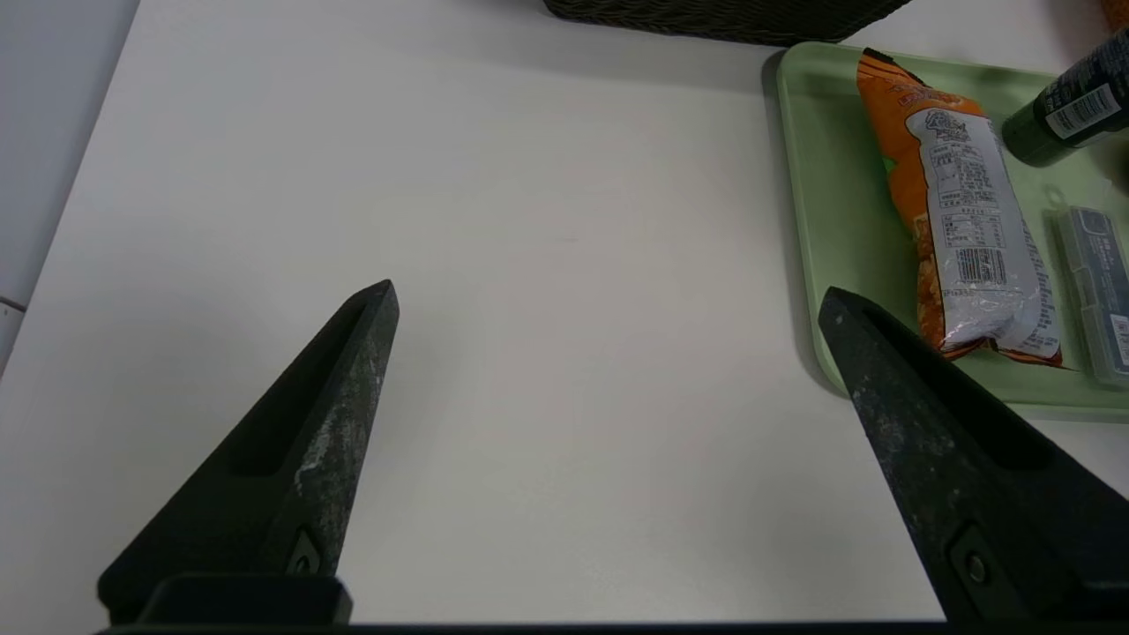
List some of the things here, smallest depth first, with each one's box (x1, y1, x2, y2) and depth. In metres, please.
orange snack bag: [857, 49, 1062, 366]; 0.310 m
dark green bottle: [1002, 29, 1129, 167]; 0.369 m
green tray: [777, 42, 1129, 413]; 0.370 m
clear plastic case: [1056, 207, 1129, 389]; 0.379 m

